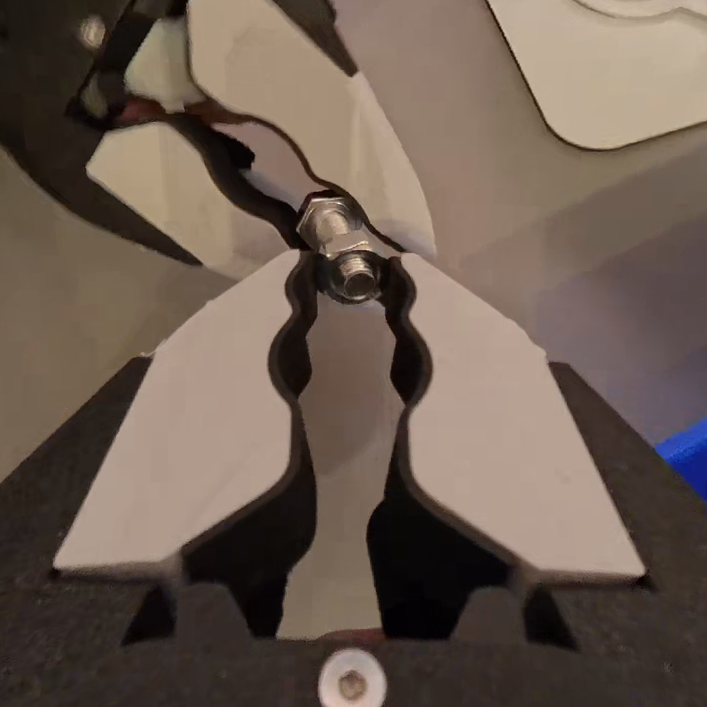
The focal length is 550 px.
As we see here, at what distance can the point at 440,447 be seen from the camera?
0.259 feet

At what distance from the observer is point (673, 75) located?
28.6cm

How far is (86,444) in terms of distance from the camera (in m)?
0.078

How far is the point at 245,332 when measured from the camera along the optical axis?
98 mm

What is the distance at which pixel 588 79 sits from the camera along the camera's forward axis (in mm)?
292

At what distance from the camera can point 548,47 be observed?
0.985 ft

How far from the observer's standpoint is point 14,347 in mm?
299
